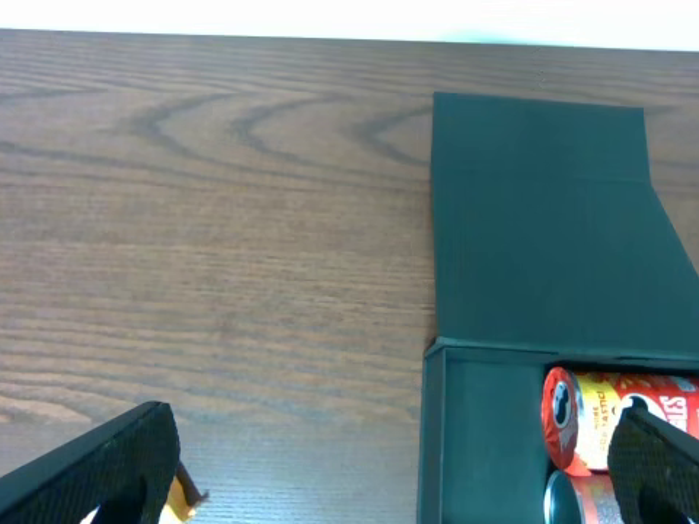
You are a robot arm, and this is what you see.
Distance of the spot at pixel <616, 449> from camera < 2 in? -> no
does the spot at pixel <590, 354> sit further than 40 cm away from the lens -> no
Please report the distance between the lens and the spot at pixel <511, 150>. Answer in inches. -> 16.3 in
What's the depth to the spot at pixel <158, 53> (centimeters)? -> 45.9 cm
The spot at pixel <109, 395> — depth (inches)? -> 14.9 in
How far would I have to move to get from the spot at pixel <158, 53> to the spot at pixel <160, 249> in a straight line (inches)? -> 7.7 in
